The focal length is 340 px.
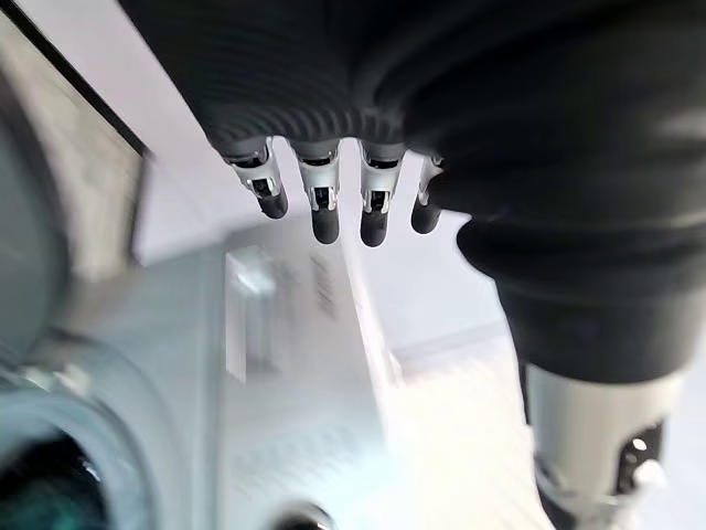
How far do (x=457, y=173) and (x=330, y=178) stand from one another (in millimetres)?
83

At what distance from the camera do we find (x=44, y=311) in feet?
0.904

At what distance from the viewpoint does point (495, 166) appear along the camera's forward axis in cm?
5.9

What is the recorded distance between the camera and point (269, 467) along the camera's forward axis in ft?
0.845

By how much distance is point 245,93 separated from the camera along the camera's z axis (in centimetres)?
6.8

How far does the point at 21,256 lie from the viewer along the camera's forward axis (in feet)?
0.797

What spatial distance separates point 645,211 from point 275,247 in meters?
0.319

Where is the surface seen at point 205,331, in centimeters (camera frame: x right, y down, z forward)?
(-14.0, 4.2, 31.1)

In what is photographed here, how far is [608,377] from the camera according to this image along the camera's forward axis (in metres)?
0.059

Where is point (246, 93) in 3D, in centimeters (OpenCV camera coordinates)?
(-2.2, -3.8, 6.8)

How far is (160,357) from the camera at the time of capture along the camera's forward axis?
30.7 centimetres

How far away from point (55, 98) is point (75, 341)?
1.097 m

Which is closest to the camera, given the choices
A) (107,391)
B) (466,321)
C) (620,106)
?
(620,106)

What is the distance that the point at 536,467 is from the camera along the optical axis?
0.077m

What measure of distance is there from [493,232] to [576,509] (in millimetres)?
62

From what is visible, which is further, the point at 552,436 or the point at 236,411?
the point at 236,411

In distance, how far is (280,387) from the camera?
0.925 feet

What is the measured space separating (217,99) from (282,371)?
0.245 m

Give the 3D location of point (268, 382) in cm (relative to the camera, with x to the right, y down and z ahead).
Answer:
(-7.6, 8.0, 28.5)

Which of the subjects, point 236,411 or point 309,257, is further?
point 309,257

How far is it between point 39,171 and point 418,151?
276mm

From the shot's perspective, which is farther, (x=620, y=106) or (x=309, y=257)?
(x=309, y=257)

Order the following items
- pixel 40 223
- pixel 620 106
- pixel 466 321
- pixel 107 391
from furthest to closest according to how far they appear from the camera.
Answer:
pixel 466 321 → pixel 107 391 → pixel 40 223 → pixel 620 106
